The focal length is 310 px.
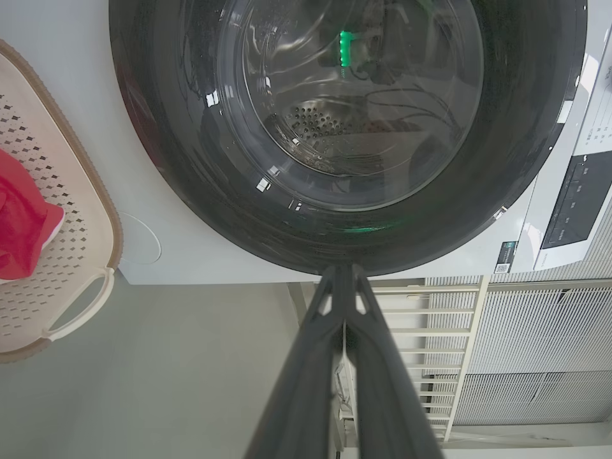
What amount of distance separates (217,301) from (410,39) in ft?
2.844

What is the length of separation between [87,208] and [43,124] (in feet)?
0.356

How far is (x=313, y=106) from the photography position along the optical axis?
0.420m

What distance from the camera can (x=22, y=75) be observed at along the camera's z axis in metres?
0.353

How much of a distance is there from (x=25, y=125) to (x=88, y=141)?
7.1cm

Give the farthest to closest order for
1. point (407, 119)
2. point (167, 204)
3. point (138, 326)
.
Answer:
1. point (138, 326)
2. point (167, 204)
3. point (407, 119)

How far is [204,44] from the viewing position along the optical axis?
0.353 m

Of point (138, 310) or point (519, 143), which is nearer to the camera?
point (519, 143)

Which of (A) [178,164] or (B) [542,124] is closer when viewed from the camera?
(B) [542,124]

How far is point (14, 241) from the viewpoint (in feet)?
1.199

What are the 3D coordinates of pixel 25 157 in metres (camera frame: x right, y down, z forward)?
(-0.333, -0.086, 0.402)

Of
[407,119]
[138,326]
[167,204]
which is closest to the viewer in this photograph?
[407,119]

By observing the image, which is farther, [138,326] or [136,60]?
[138,326]

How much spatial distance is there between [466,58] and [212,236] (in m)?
0.425

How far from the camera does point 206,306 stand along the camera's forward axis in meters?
0.921

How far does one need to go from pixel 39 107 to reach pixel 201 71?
185mm

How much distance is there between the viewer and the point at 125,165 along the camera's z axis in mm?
462

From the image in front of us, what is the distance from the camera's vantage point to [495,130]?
1.120ft

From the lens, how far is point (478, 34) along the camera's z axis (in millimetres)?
313

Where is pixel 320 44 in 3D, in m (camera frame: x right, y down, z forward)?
(0.019, -0.223, 0.384)

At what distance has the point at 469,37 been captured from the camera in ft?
1.055

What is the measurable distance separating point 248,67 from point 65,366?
0.524 meters

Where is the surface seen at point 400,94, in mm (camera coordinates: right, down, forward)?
(117, -167, 380)
